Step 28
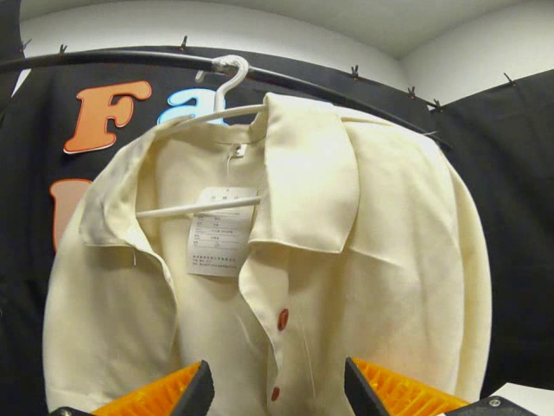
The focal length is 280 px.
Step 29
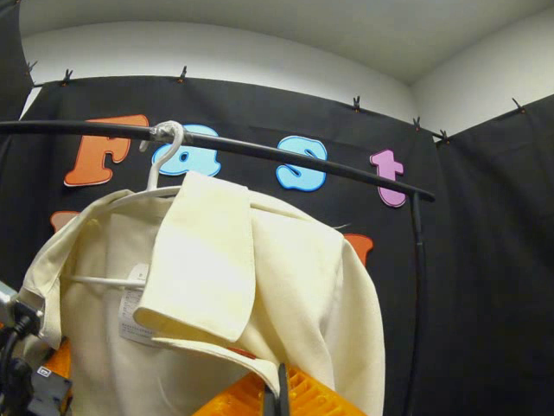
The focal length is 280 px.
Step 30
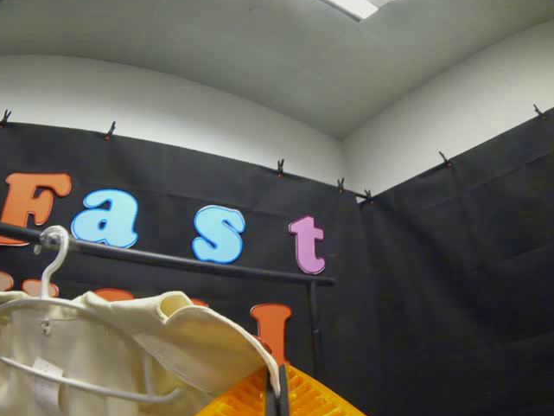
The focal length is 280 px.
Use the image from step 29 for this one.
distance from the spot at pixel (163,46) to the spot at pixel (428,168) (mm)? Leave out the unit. 2043
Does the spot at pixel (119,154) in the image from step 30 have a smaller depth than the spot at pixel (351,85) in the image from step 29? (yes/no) yes
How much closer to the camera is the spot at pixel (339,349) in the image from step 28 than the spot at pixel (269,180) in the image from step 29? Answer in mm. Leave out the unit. 841
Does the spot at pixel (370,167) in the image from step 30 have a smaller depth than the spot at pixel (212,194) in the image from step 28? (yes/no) no
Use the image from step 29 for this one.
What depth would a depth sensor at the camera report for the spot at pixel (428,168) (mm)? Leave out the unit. 1368
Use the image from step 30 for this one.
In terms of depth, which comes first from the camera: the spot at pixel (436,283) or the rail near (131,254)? rail near (131,254)
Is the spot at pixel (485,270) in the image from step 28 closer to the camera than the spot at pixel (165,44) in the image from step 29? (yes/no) yes
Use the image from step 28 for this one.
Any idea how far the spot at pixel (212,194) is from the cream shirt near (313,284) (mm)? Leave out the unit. 133
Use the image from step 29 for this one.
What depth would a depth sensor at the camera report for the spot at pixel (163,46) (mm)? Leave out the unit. 1634
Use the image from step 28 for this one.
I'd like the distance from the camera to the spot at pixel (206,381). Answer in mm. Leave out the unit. 121
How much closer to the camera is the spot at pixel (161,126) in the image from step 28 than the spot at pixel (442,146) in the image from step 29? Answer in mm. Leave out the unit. 1228
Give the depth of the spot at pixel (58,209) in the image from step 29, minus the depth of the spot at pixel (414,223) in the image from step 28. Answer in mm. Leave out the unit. 551
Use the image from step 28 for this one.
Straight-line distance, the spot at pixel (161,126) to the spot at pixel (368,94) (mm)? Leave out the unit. 1337
